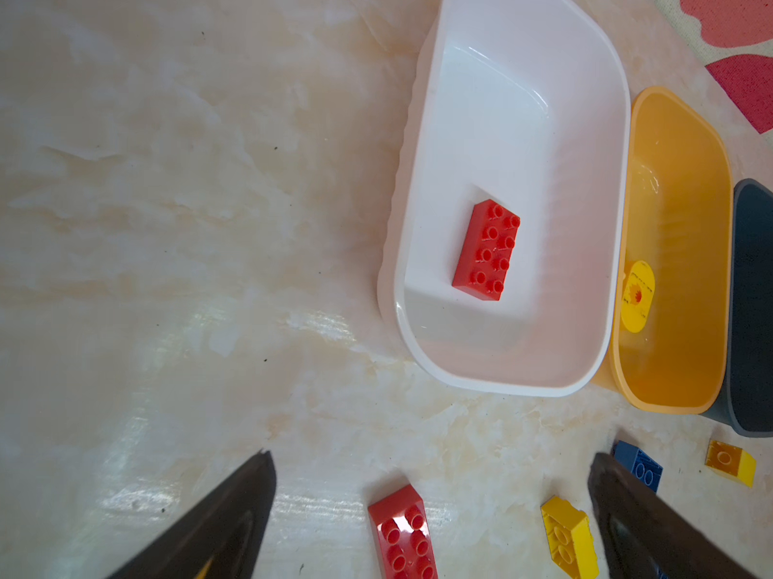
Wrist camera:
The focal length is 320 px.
Suppose the picture is drawn on a screen starting at its top row. Which shows up first, the yellow brick at (565,521) or the red lego at (493,222)?
1) the yellow brick 2) the red lego

2) the red lego

A hand reaching in from which edge of the photo is more likely to knock the yellow brick at (565,521), left or right?
1) left 2) right

2) right

The yellow brick at (565,521) sits toward which compass direction, west or east, if this photo was taken with the camera level and looking north?
1) east 2) west

1) east

